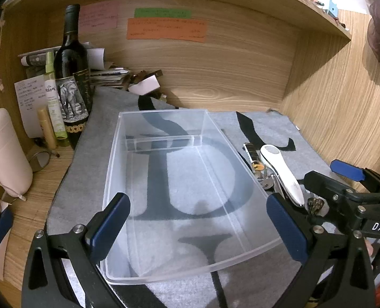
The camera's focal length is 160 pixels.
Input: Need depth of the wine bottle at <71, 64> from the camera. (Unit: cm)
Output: It's roughly 19.4 centimeters from the lens.
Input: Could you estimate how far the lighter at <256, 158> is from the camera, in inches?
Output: About 12.1 inches.
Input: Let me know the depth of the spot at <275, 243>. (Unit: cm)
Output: The spot at <275, 243> sits about 11.7 centimeters away.
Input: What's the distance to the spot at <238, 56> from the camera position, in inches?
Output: Looks like 16.0 inches.
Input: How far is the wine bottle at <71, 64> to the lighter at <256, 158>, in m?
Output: Straight line: 0.391 meters.
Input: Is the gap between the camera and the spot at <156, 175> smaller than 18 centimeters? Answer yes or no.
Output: no
